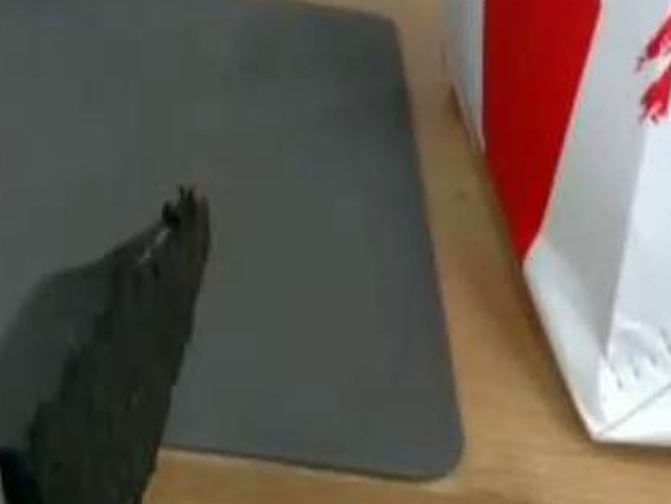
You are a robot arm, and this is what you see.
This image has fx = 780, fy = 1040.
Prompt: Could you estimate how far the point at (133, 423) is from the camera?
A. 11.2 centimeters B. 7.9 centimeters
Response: A

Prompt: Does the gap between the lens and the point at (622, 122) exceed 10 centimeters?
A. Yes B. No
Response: A

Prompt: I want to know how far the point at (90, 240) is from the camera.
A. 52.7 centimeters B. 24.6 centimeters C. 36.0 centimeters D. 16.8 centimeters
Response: B

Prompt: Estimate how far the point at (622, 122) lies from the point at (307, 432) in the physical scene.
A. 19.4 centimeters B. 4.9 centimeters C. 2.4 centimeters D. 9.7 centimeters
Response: D

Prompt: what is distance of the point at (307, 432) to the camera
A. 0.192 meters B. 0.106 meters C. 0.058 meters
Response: A

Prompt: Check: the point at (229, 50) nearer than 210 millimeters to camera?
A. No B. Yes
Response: A

